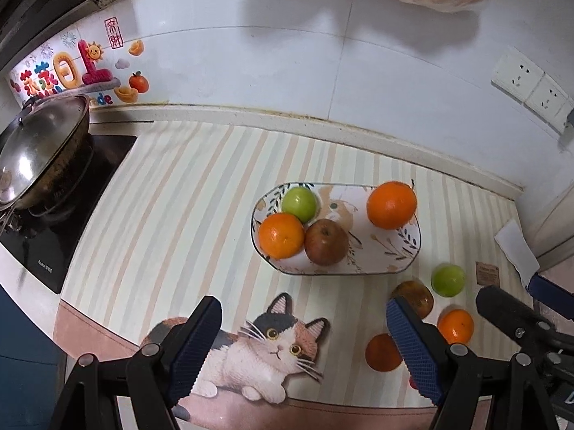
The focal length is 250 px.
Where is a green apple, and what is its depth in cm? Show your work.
Pixel: (300, 201)
Endpoints: (284, 194), (316, 211)
Apparent span = √((316 - 284)² + (211 - 194)²) = 36 px
Physical span ≈ 5.3 cm
Distance = focal length × physical span / apparent span = 250 × 5.3 / 36 = 36.8 cm
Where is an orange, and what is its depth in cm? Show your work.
Pixel: (392, 201)
Endpoints: (391, 181), (391, 229)
Apparent span = 229 - 181 = 48 px
Physical span ≈ 7.4 cm
Distance = focal length × physical span / apparent span = 250 × 7.4 / 48 = 38.5 cm
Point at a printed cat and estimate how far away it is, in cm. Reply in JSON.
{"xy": [250, 362], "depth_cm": 30.6}
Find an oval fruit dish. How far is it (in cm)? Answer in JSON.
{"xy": [376, 250], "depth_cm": 39.1}
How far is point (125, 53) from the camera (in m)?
0.329
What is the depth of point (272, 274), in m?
0.368
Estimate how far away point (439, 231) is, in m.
0.428
